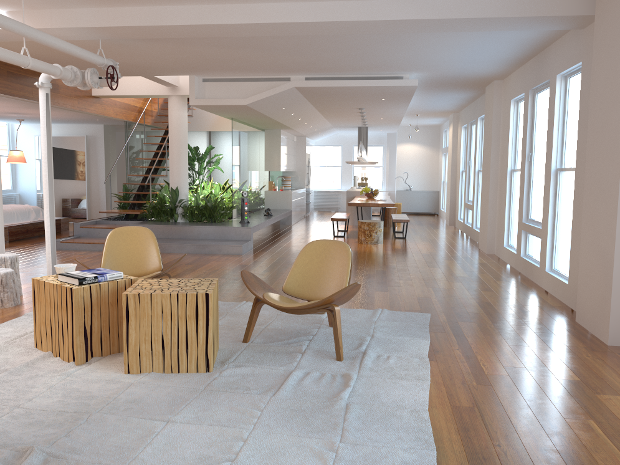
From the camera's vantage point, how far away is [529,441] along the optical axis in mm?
2669

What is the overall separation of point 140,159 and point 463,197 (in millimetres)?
7266

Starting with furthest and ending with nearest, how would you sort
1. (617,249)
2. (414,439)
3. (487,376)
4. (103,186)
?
(103,186) > (617,249) > (487,376) > (414,439)

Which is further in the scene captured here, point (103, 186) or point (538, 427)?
point (103, 186)

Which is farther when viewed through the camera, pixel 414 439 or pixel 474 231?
pixel 474 231

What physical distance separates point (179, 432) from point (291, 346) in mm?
1377

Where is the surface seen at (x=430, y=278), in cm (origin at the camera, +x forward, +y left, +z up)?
(675, -147, -56)

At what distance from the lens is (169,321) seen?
3.45 meters

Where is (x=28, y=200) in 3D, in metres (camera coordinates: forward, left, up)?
(13.56, 6.92, 0.79)

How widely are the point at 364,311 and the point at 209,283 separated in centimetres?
185

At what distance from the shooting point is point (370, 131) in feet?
55.3

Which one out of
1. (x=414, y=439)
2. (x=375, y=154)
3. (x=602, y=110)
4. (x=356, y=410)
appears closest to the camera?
(x=414, y=439)

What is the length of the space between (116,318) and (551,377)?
9.52 ft

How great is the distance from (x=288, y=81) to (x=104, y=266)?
14.6 feet

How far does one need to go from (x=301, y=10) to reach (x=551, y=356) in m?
3.55

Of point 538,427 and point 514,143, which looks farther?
point 514,143

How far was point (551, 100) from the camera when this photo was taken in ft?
20.0

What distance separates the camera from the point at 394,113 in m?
11.7

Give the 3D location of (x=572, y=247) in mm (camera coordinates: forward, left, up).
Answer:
(5336, -2527, -147)

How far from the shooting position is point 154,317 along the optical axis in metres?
3.44

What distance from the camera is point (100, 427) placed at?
2.75 meters

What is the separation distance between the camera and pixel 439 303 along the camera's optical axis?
5438mm

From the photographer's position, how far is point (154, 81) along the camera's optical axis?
8.92 meters
